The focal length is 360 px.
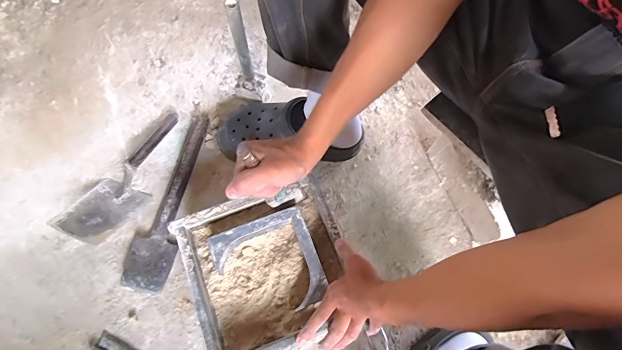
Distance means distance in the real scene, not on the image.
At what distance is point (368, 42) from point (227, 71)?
0.48 meters

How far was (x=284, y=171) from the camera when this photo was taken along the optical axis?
406 mm

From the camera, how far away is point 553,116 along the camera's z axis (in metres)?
0.35

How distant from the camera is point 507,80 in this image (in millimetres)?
373

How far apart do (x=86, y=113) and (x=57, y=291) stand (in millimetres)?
352

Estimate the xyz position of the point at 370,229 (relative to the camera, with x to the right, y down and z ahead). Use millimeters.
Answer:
(110, 101, 663)

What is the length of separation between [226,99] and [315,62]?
0.29 meters

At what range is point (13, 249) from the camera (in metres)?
0.66

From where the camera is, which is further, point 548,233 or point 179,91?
point 179,91

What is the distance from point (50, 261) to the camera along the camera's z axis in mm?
655

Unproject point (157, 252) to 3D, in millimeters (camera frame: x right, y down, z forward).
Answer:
(-272, 137, 634)

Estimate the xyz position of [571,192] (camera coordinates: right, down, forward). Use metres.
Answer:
(0.219, 0.014, 0.301)

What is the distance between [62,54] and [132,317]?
587 mm

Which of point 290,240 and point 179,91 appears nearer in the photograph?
point 290,240

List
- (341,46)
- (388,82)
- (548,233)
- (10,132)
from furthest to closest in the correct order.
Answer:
(10,132) → (341,46) → (388,82) → (548,233)

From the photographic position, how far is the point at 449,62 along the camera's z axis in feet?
1.45

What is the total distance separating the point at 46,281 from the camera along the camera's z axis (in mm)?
646

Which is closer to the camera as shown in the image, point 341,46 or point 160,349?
point 341,46

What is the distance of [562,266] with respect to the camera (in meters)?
0.20

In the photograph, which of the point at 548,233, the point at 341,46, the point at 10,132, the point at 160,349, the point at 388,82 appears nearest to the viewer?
the point at 548,233

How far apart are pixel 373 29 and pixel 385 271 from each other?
437 mm

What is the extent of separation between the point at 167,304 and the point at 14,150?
43.9 centimetres

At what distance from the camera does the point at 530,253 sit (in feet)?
0.71
